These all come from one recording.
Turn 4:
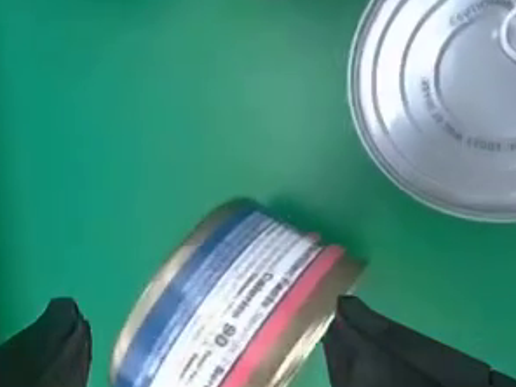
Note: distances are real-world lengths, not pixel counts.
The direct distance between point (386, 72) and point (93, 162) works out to 12.5 cm.
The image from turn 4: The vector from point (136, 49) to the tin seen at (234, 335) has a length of 14.1 cm.
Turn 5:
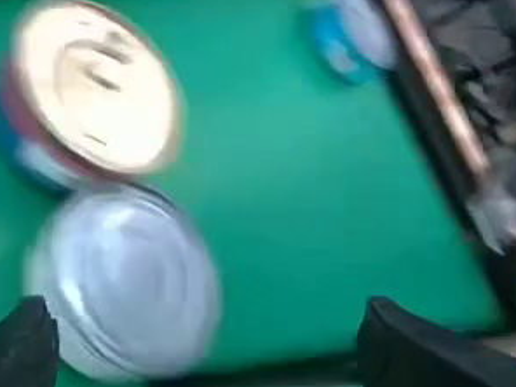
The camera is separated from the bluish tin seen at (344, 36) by 51.3 cm.
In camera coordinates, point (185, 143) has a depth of 34.4 cm.
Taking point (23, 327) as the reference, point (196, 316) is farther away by 16.8 cm.
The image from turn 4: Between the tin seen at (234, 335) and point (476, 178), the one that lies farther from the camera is point (476, 178).
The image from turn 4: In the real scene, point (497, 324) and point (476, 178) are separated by 6.2 cm, point to point.
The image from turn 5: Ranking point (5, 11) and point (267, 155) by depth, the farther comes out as point (267, 155).
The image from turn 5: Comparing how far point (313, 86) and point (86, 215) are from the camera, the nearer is point (86, 215).
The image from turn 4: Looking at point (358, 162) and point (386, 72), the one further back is point (358, 162).
